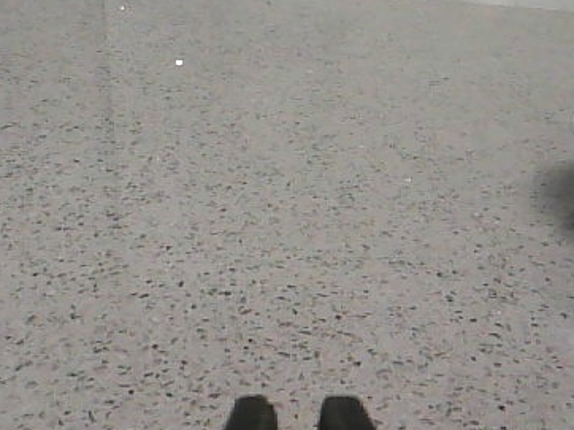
the surface at (x=554, y=297) distance from the surface at (x=72, y=137): 207 mm
distance to the surface at (x=229, y=103) minus distance to the surface at (x=292, y=421): 185 mm
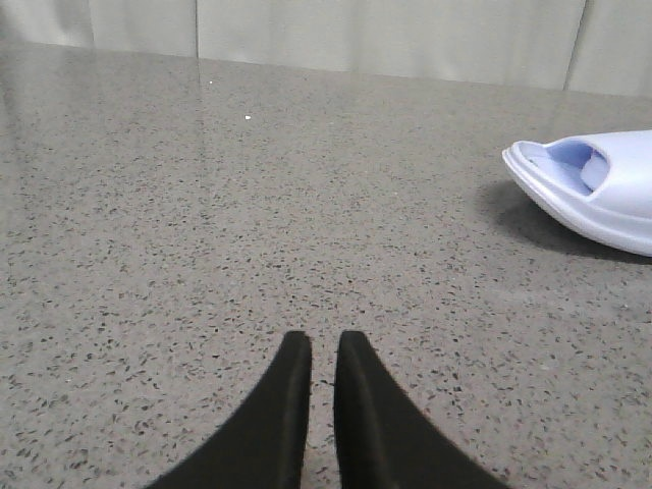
the surface at (x=513, y=24) distance from the surface at (x=114, y=193): 481 mm
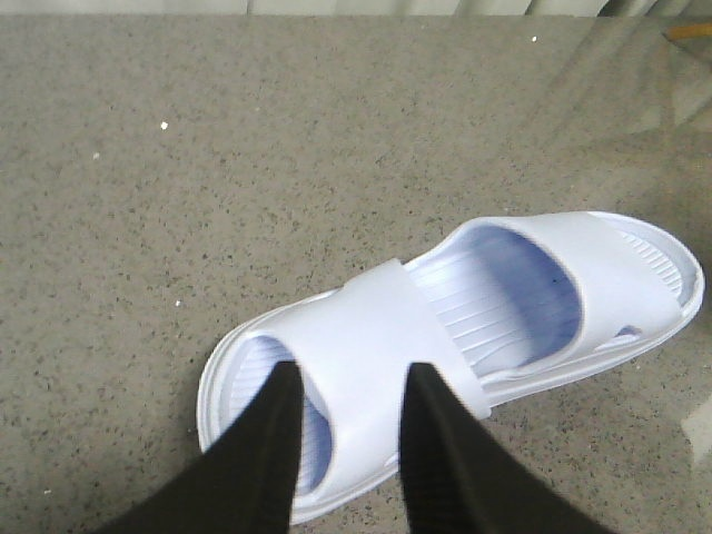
the surface at (x=127, y=381) distance from the surface at (x=111, y=344): 21 mm
